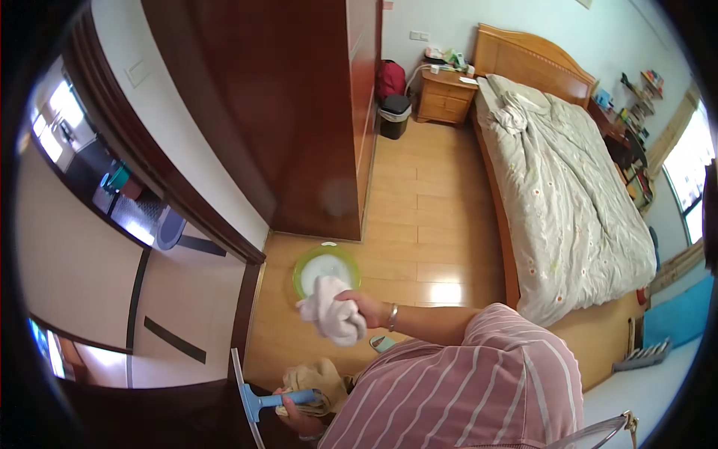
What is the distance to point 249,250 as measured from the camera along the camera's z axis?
3.714ft

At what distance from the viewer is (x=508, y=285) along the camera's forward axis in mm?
1018

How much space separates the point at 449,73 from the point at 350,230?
1.485 m

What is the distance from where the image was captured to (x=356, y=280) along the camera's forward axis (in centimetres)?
121.9

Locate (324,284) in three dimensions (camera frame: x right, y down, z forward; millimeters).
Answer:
(-94, 143, 471)

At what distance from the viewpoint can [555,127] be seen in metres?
1.235

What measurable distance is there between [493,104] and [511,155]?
578 millimetres

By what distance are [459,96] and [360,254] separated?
57.84 inches

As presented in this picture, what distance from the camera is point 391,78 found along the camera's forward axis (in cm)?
177.0

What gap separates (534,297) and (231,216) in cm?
141.8

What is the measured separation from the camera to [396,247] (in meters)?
1.347

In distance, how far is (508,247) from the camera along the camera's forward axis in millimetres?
1063

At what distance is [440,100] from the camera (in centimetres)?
167.7

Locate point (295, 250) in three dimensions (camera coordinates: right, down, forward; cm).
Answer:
(-42.9, 19.7, 130.2)

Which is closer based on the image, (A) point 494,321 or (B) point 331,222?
(A) point 494,321

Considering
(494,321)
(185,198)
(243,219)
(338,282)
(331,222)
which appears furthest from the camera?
(331,222)

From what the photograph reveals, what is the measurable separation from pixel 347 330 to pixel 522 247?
95.4 centimetres

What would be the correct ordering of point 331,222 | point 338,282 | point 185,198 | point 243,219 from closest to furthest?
point 338,282 → point 185,198 → point 243,219 → point 331,222

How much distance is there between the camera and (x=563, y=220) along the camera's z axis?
90.4 cm

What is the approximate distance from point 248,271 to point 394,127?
4.961 ft

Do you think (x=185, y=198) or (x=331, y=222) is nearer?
(x=185, y=198)

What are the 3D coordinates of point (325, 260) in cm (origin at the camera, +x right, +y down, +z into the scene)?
(-23.8, 23.6, 124.2)
